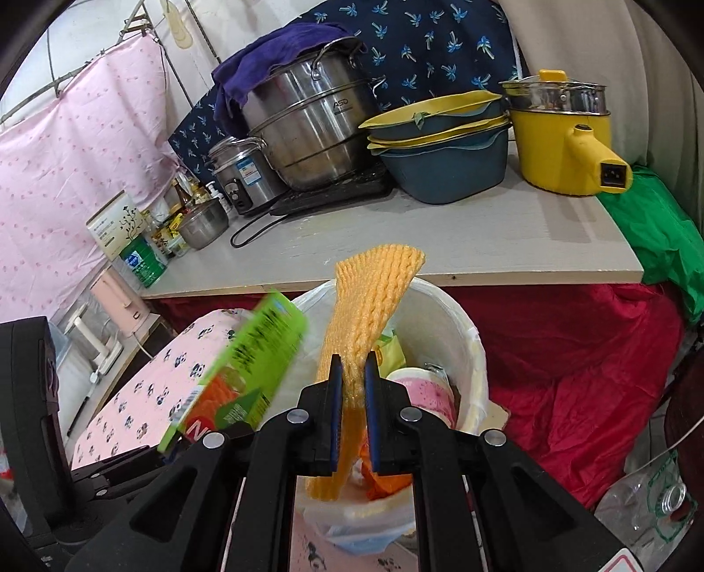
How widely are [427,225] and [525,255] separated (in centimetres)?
14.8

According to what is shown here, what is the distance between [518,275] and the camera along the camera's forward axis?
22.6cm

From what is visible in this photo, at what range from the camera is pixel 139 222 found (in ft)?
2.526

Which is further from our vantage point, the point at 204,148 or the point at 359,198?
the point at 204,148

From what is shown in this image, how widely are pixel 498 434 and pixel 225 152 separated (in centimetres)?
84.5

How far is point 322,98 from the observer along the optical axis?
0.394 m

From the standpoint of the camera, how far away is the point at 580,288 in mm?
289

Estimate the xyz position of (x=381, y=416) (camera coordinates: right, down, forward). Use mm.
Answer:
(8, 36, 77)

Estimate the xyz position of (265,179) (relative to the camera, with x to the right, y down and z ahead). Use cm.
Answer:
(-25.1, -33.1, 69.7)

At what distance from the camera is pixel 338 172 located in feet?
1.634

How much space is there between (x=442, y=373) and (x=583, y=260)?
8.44 inches

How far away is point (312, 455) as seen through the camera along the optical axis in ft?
0.215

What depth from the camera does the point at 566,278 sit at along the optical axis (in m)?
0.201

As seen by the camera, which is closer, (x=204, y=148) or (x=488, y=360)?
(x=488, y=360)

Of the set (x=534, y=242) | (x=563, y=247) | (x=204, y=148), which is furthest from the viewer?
(x=204, y=148)

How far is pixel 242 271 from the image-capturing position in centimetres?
48.0

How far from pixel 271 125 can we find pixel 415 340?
1.502ft
